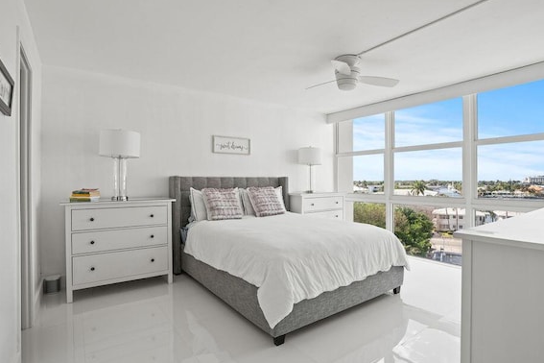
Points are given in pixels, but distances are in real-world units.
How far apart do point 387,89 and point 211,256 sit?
3.13 meters

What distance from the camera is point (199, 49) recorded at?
2.95 m

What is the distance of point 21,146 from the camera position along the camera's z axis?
2458mm

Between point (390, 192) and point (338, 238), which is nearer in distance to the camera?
point (338, 238)

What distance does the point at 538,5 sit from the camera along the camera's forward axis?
2.09m

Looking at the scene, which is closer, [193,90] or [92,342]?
[92,342]

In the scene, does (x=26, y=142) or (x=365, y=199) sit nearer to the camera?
(x=26, y=142)

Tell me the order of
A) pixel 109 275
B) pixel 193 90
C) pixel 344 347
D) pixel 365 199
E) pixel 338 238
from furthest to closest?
pixel 365 199
pixel 193 90
pixel 109 275
pixel 338 238
pixel 344 347

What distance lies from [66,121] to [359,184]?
4317mm

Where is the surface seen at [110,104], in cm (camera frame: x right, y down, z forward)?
(-189, -91, 374)

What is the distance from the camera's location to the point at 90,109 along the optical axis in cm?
363

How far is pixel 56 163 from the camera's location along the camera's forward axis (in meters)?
3.45

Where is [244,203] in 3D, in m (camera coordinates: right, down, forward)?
(-0.37, 0.29, 4.21)

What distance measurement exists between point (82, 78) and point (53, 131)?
67cm

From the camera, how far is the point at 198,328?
242 cm

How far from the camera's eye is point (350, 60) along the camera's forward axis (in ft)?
9.90

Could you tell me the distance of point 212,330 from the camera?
239 centimetres

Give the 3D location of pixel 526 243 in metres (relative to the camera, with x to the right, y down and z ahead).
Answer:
(0.83, 0.20, 0.98)

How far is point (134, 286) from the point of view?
3450mm

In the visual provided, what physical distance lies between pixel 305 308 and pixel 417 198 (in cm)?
297

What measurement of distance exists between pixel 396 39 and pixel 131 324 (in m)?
3.25

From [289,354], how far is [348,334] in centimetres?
52

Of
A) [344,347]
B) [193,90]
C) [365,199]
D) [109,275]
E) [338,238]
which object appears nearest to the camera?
[344,347]
